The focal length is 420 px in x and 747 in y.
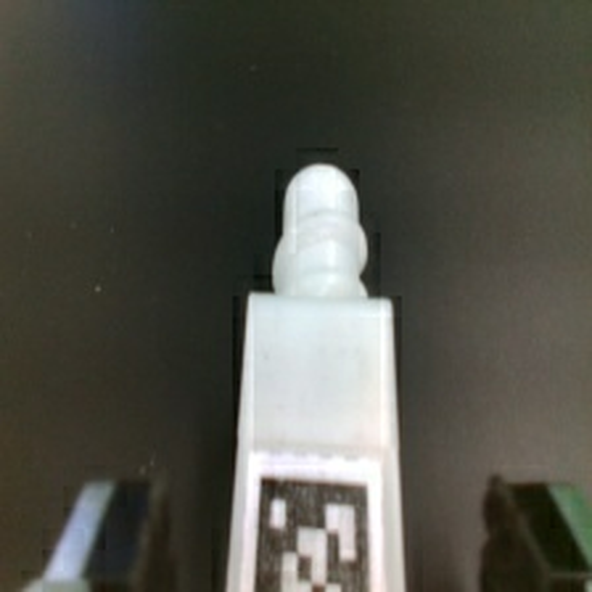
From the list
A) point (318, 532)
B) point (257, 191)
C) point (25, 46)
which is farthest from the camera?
point (25, 46)

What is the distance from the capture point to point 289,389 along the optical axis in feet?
0.26

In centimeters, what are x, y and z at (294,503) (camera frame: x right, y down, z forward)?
(-0.1, 2.1, 7.5)

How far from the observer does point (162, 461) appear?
10.8 cm

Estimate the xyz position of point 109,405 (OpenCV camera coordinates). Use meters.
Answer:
(-0.052, 0.017, 0.113)

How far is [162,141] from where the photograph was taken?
14.2cm

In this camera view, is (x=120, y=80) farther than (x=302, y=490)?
Yes

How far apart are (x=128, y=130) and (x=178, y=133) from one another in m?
0.02

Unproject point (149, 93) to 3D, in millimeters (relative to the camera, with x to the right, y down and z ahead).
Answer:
(-54, -39, 148)

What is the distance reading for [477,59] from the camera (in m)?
0.15

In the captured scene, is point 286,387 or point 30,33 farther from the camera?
point 30,33

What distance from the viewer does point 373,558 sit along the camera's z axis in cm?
7.1

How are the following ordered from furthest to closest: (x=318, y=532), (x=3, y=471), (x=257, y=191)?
1. (x=257, y=191)
2. (x=3, y=471)
3. (x=318, y=532)

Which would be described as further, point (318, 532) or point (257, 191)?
point (257, 191)

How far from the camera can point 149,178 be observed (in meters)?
0.14

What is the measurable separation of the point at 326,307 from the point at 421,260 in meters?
0.05

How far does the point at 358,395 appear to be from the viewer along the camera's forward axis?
80 mm

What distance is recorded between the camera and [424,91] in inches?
5.77

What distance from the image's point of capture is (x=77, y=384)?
11.6 centimetres

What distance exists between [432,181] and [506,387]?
0.140 feet

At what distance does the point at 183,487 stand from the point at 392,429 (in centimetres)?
5.6

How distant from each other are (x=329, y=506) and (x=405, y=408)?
0.145 feet

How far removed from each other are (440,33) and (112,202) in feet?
0.39
